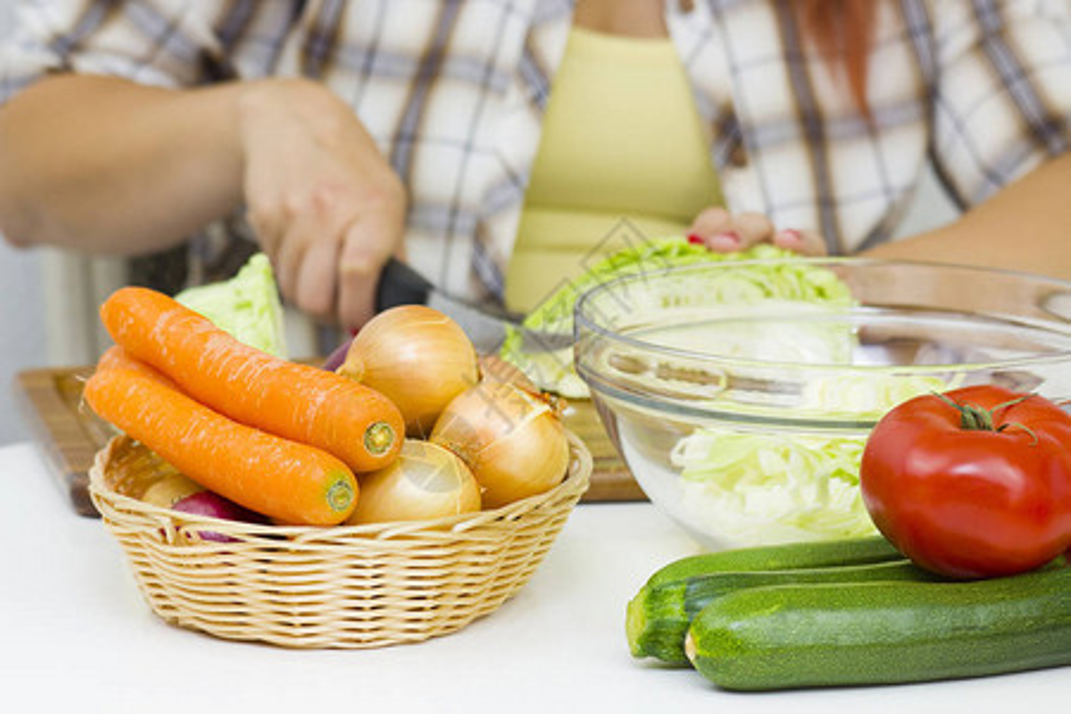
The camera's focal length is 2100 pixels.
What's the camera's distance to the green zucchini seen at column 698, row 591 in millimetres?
1016

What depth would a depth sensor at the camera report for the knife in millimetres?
1534

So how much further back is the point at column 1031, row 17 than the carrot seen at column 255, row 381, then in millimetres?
967

